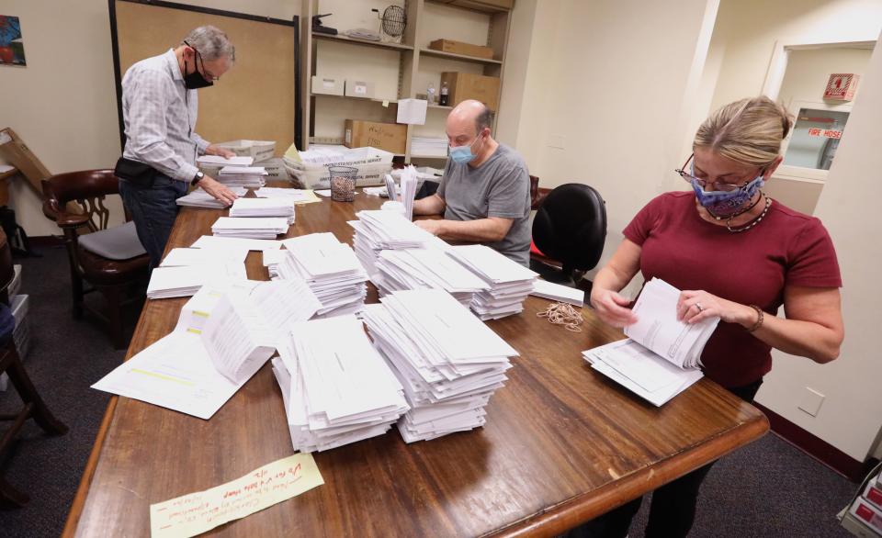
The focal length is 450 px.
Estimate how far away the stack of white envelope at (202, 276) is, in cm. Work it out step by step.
Opposite edges: (148, 285), (247, 276)
Real size: about 28.3 cm
Size in pixels = sqrt((247 - 148)^2 + (285 - 276)^2) = 99 px
Distance from the camera = focal length * real size / size in pixels = 450 * 28.3 / 99 = 128.6 cm
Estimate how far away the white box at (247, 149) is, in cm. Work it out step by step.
Opposite edges: (219, 144), (276, 146)
Real size: about 35.1 cm
Size in pixels = sqrt((276 - 219)^2 + (146 - 144)^2) = 57 px
Distance from the camera = focal length * real size / size in pixels = 450 * 35.1 / 57 = 277.1 cm
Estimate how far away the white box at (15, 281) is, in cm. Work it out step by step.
Opposite edges: (20, 264), (11, 297)
Real size: about 19.0 cm
Size in pixels = sqrt((20 - 11)^2 + (297 - 264)^2) = 34 px
Distance from the camera = focal length * real size / size in pixels = 450 * 19.0 / 34 = 251.5 cm
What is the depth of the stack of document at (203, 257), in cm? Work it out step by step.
Opposite edges: (163, 258), (247, 254)
Real size: about 27.1 cm
Size in pixels = sqrt((247 - 163)^2 + (258 - 254)^2) = 84 px
Distance from the camera = focal length * real size / size in pixels = 450 * 27.1 / 84 = 145.2 cm
